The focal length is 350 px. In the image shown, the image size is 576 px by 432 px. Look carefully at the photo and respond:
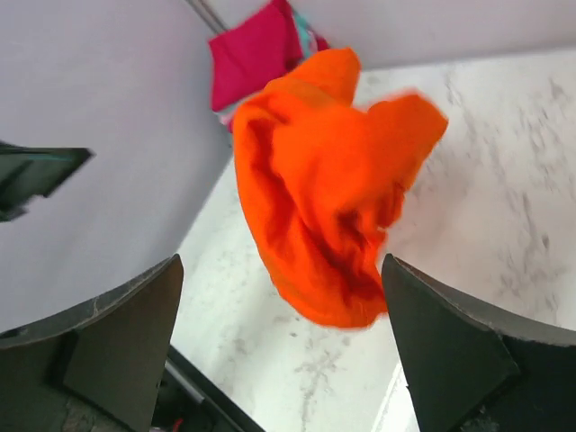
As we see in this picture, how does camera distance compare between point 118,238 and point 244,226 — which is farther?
point 118,238

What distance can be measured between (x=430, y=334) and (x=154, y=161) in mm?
826

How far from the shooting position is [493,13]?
0.537 meters

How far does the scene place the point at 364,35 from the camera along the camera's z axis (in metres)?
0.695

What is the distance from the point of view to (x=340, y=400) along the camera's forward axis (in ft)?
1.545

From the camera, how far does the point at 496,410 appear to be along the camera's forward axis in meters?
0.070

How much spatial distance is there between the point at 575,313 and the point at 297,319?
35.8 cm

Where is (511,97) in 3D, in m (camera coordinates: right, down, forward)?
(0.348, -0.184, 0.538)

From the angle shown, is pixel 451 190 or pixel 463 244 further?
pixel 451 190

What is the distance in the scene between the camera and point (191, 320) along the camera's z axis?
0.710 m

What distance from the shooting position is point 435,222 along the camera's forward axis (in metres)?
0.514

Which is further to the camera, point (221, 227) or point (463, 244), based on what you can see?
point (221, 227)

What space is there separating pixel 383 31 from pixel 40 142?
686 millimetres

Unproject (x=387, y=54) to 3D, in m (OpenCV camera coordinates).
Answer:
(0.205, -0.329, 0.708)

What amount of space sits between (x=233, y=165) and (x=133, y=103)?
26.3 cm

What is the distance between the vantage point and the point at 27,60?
2.047 feet

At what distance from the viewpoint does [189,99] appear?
0.860 m
